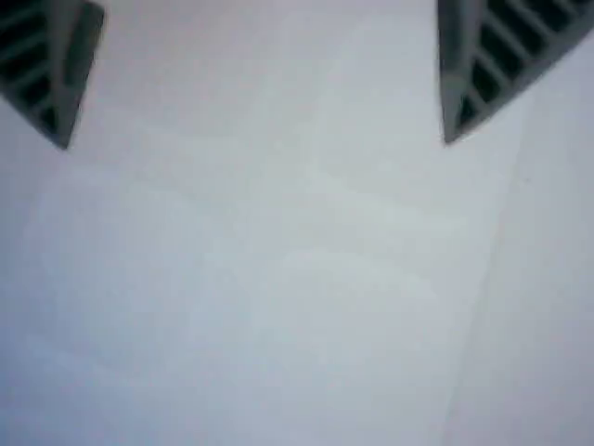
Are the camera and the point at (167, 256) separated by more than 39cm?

no

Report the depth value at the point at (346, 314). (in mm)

Estimated at 249mm.

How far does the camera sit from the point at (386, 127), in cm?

The camera is 24.8cm from the point at (386, 127).

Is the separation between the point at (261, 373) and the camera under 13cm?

no

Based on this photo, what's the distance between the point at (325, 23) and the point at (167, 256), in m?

Close to 0.167m.

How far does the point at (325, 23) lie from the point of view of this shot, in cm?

It's about 24.9cm away.

